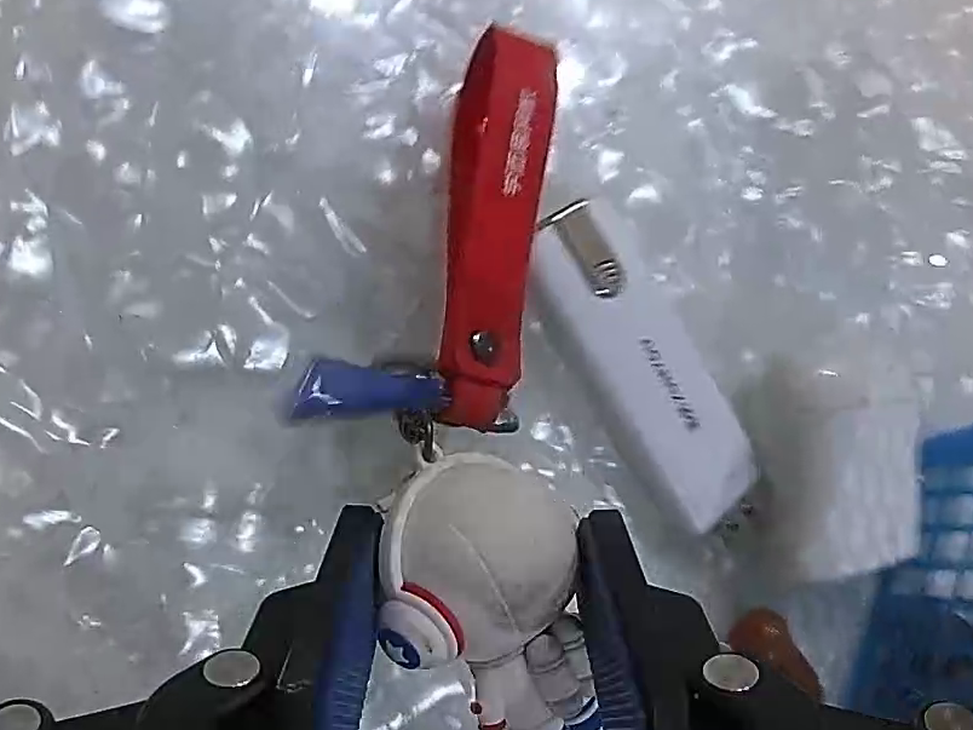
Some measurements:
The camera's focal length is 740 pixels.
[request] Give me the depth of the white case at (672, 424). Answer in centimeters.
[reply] It's about 18.6 centimeters away.
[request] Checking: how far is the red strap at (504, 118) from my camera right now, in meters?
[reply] The camera is 0.150 meters from the red strap at (504, 118).
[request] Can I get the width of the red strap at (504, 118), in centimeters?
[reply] About 1.8 centimeters across.
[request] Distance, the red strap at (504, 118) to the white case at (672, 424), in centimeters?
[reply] It's about 8.8 centimeters.
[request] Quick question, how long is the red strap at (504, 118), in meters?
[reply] Maybe 0.085 meters.
